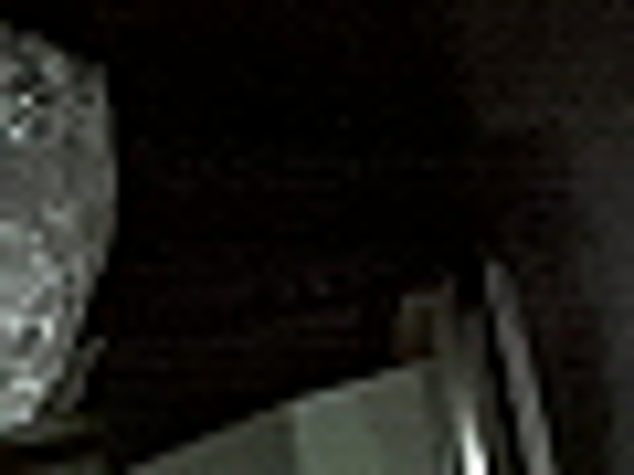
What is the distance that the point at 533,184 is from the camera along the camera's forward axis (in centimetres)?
39.8

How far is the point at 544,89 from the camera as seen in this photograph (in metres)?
0.402

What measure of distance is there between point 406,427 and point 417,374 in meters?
0.018

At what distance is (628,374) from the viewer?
0.378m

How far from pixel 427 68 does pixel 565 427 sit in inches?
6.44

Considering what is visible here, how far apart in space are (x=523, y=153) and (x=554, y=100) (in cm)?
2.6

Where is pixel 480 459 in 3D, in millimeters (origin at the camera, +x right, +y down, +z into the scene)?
(55, 74, 324)

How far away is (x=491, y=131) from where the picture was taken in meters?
0.408

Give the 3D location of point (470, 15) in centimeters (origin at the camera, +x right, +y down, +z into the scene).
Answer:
(6.8, -9.9, 41.8)

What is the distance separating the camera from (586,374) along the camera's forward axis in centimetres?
38.3

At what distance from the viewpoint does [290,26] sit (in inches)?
17.87

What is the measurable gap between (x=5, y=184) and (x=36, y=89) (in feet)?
0.111

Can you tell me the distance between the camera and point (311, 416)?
0.863ft

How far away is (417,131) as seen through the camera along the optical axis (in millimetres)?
422

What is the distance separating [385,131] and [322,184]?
38 mm

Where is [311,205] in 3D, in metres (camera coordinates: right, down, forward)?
(-0.002, -0.015, 0.439)

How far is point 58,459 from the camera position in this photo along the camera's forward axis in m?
0.229
